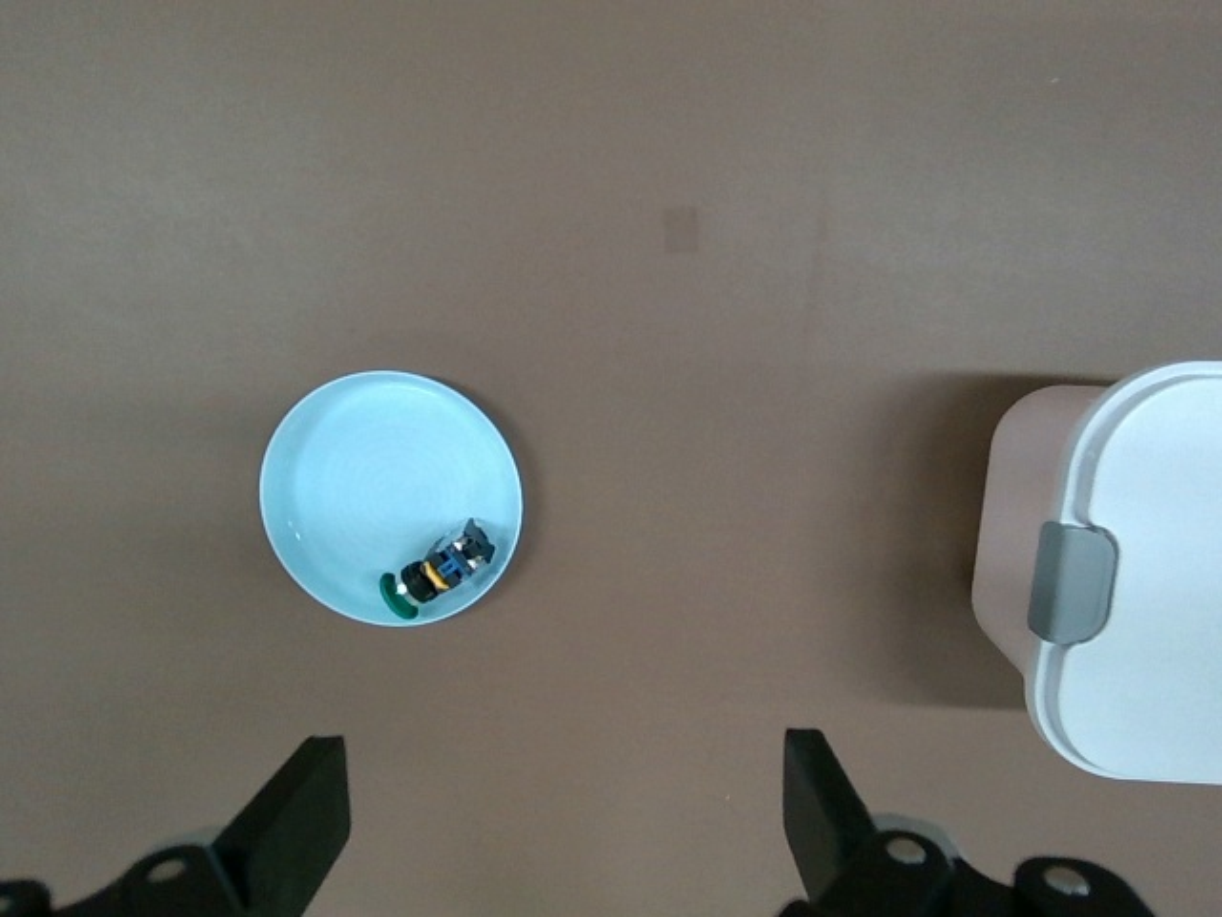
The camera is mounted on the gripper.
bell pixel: Not visible.
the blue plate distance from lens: 532 mm.
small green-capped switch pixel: (442, 570)
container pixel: (1146, 575)
